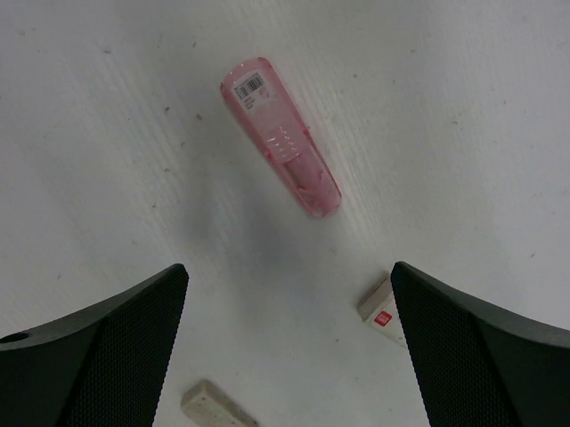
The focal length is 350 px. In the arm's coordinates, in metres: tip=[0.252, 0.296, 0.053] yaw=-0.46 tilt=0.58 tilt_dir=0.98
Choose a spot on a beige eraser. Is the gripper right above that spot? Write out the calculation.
Beige eraser: pixel (205, 404)
Going straight down, the gripper lands at: (282, 225)
Gap right in the picture ≈ -0.050 m
Gap up in the picture ≈ -0.112 m
Picture right, in the arm's axes = (cos(yaw), sin(yaw)) = (cos(-0.46), sin(-0.46)) = (0.896, -0.444)
Picture up, in the arm's axes = (-sin(yaw), cos(yaw)) = (0.444, 0.896)
Move = gap right * picture right + gap up * picture up = -0.050 * (0.896, -0.444) + (-0.112) * (0.444, 0.896) = (-0.095, -0.078) m
Goal = tip + move = (0.252, 0.296) + (-0.095, -0.078) = (0.157, 0.218) m
Distance to move = sqrt((-0.095)^2 + (-0.078)^2) = 0.123 m
Lined up (within 0.02 m)? 0.123 >= 0.02, so no
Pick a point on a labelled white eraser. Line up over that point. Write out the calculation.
Labelled white eraser: pixel (377, 309)
Going straight down, the gripper lands at: (282, 225)
Gap right in the picture ≈ 0.053 m
Gap up in the picture ≈ -0.045 m
Picture right, in the arm's axes = (cos(yaw), sin(yaw)) = (cos(-0.46), sin(-0.46)) = (0.896, -0.444)
Picture up, in the arm's axes = (-sin(yaw), cos(yaw)) = (0.444, 0.896)
Move = gap right * picture right + gap up * picture up = 0.053 * (0.896, -0.444) + (-0.045) * (0.444, 0.896) = (0.028, -0.064) m
Goal = tip + move = (0.252, 0.296) + (0.028, -0.064) = (0.280, 0.232) m
Distance to move = sqrt(0.028^2 + (-0.064)^2) = 0.070 m
Lined up to begin with (within 0.02 m)? 0.070 >= 0.02, so no
